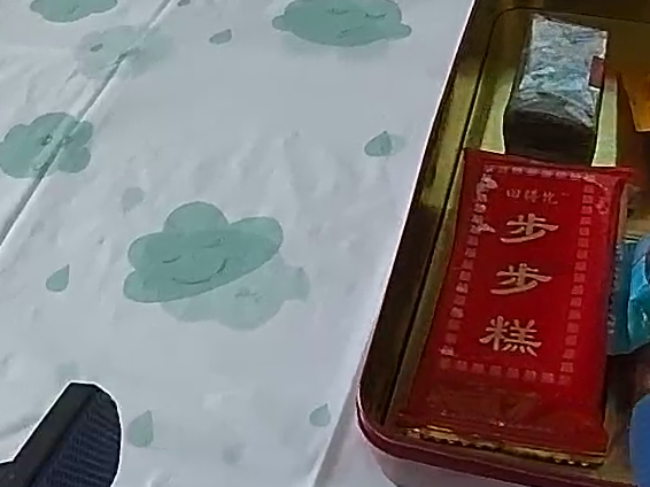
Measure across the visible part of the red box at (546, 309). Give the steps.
Physical size ≈ 5.2 cm
Endpoints: (439, 295), (606, 317)
Size in pixels = √((606 − 439)² + (317 − 295)²) = 168 px
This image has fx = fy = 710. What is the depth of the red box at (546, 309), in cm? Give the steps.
Distance from the camera = focal length × physical size ÷ size in pixels = 710 × 5.2 ÷ 168 = 22.0 cm
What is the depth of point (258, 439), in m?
0.230
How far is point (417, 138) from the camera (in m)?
0.301
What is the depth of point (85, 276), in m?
0.281
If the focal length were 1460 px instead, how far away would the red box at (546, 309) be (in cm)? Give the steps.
Distance from the camera = focal length × physical size ÷ size in pixels = 1460 × 5.2 ÷ 168 = 45.2 cm
